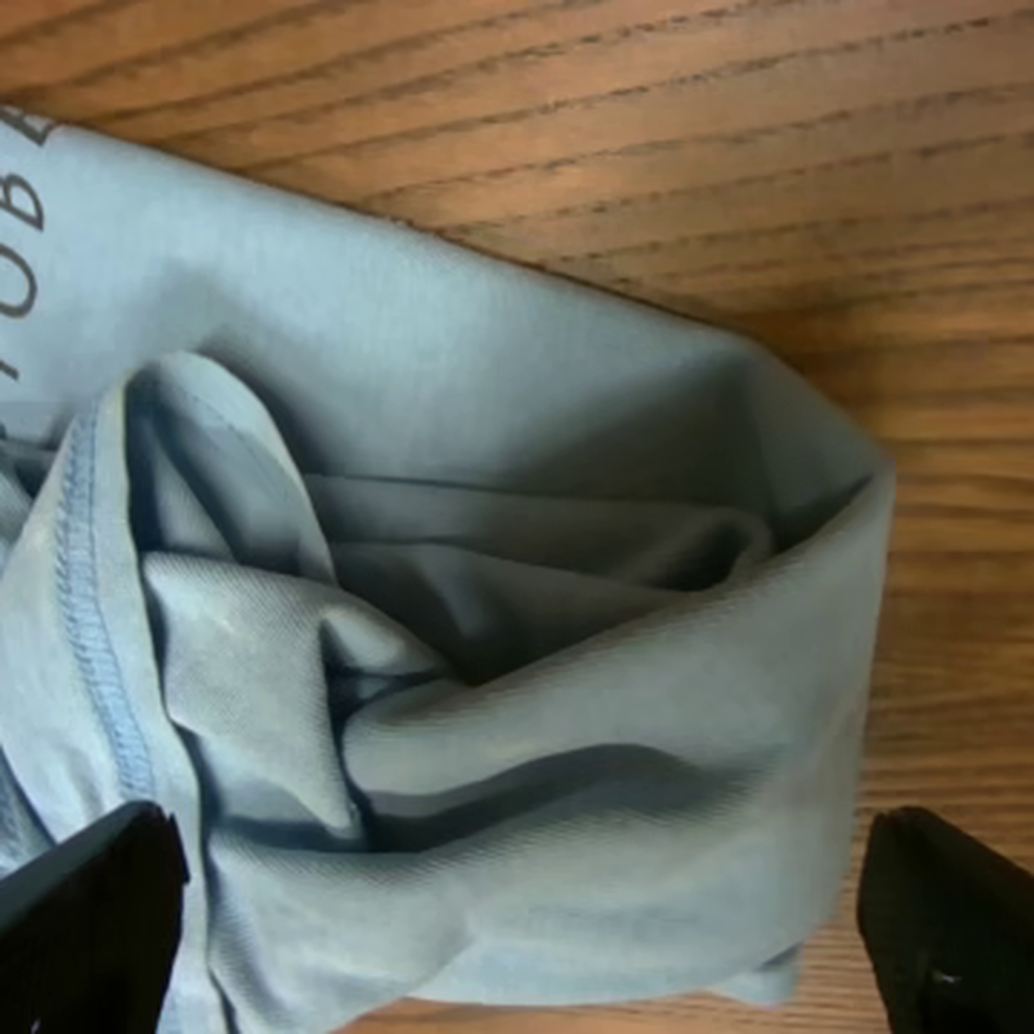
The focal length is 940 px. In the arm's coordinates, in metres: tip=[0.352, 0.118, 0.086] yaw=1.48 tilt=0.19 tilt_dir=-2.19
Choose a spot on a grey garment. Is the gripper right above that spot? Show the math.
Grey garment: at (481, 702)
Spot straight below the gripper: (593, 572)
Offset right in the image ~ -0.015 m
Offset up in the image ~ -0.013 m
Image right, in the arm's axes = (cos(yaw), sin(yaw)) = (cos(1.48), sin(1.48)) = (0.091, 0.996)
Image up, in the arm's axes = (-sin(yaw), cos(yaw)) = (-0.996, 0.091)
Move = offset right * image right + offset up * image up = -0.015 * (0.091, 0.996) + (-0.013) * (-0.996, 0.091) = (0.012, -0.016) m
Target = tip + move = (0.352, 0.118) + (0.012, -0.016) = (0.364, 0.102) m
Length of the move = sqrt(0.012**2 + (-0.016)**2) = 0.02000 m
Lined up (within 0.02 m)? 0.02000 >= 0.02, so no
